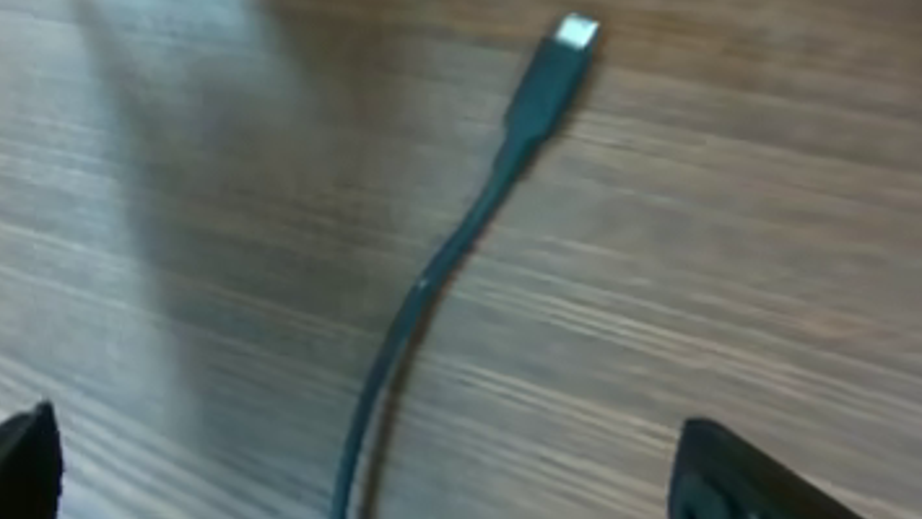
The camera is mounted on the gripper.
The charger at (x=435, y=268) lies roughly eleven centimetres from the fingertips.
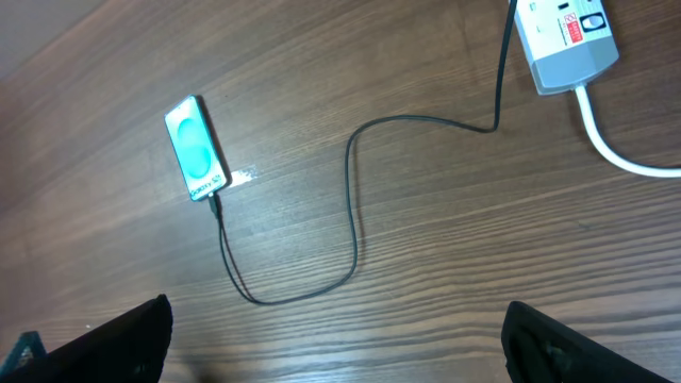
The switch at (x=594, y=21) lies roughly thirty-seven centimetres from the fingertips.
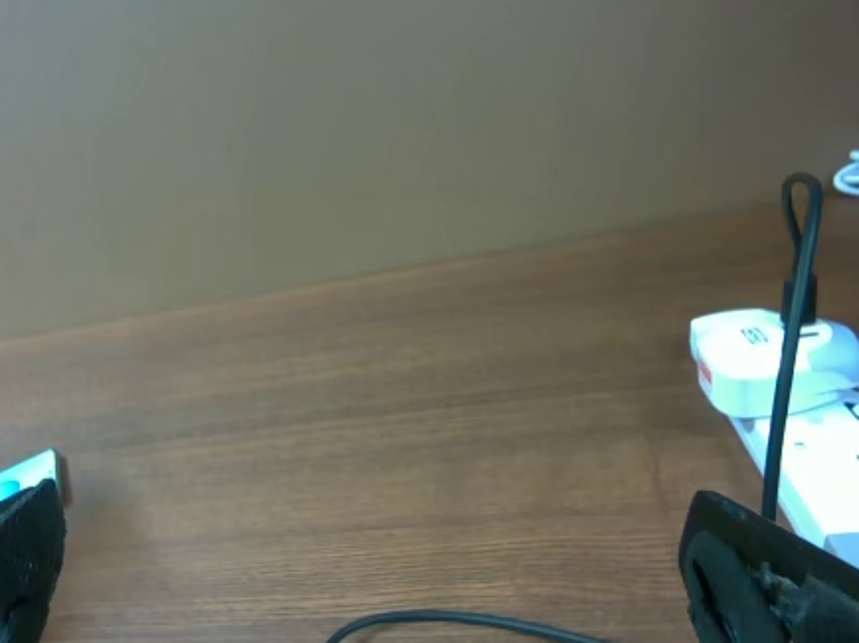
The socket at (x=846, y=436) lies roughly thirty centimetres from the fingertips.
